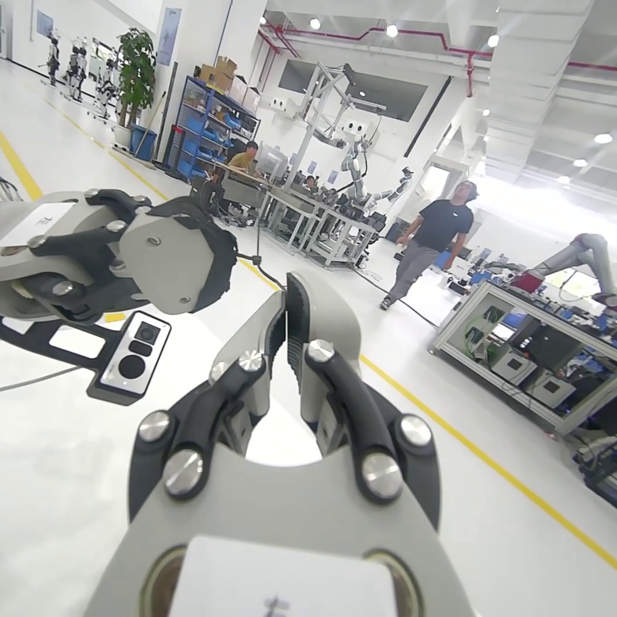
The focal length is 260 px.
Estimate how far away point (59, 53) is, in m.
5.15
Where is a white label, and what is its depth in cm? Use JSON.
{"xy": [224, 577], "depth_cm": 4.1}
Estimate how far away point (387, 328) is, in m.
2.95
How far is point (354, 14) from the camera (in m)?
5.00
